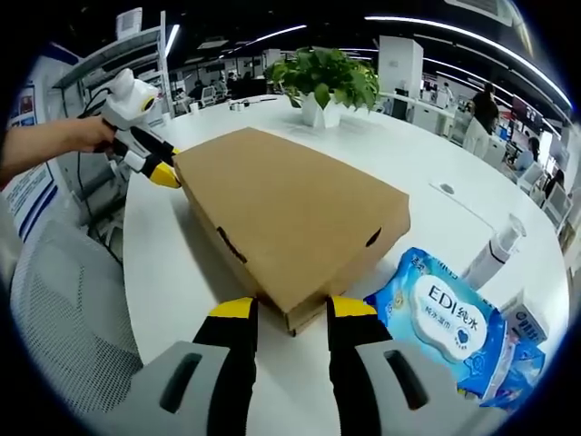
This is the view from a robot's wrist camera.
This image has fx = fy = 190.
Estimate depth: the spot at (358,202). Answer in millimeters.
150 millimeters from the camera.

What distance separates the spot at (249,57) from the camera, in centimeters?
Depth: 449 centimeters.

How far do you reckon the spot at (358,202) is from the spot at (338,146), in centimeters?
Close to 37 centimeters.

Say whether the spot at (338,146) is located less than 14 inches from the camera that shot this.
no

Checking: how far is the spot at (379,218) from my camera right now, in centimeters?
The camera is 14 centimeters from the spot at (379,218).

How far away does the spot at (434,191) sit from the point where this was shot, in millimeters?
Close to 321 millimeters.

